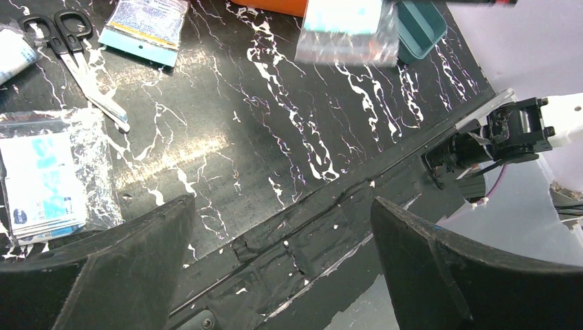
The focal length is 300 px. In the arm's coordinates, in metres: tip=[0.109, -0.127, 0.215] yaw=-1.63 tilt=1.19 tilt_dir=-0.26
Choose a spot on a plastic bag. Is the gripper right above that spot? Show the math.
Plastic bag: at (348, 34)
Where the gripper would land: (200, 228)
Error right in the image ≈ 0.084 m
Error up in the image ≈ 0.159 m
Image right, in the arm's axes = (cos(yaw), sin(yaw)) = (cos(-1.63), sin(-1.63)) = (-0.059, -0.998)
Image up, in the arm's axes = (-sin(yaw), cos(yaw)) = (0.998, -0.059)
Move = error right · image right + error up · image up = 0.084 · (-0.059, -0.998) + 0.159 · (0.998, -0.059) = (0.154, -0.093) m
Goal = tip + move = (0.109, -0.127) + (0.154, -0.093) = (0.263, -0.220) m
Length of the move = √(0.154² + (-0.093)²) = 0.180 m
Lined up (within 0.02 m)? 0.180 ≥ 0.02, so no
